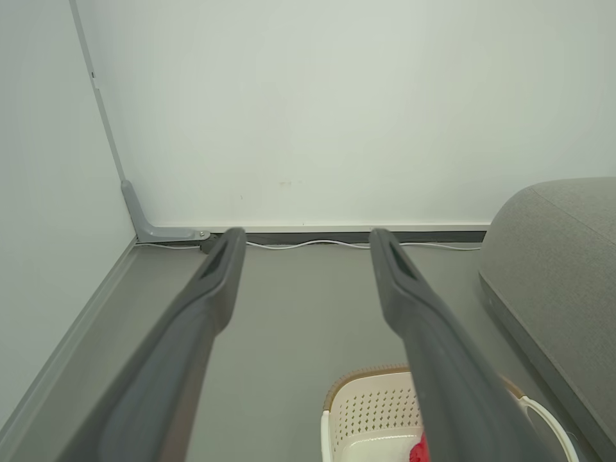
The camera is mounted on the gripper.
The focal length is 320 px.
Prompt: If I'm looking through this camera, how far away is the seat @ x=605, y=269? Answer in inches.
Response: Close to 17.1 inches.

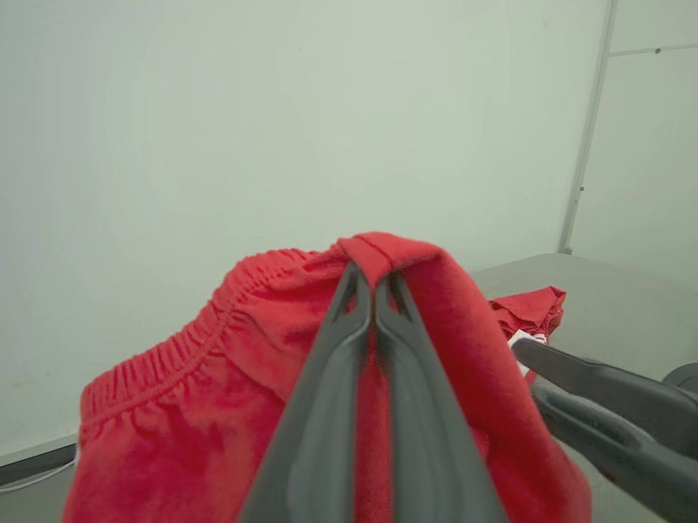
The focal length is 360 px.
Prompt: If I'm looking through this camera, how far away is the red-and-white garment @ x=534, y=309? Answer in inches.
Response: Close to 19.0 inches.

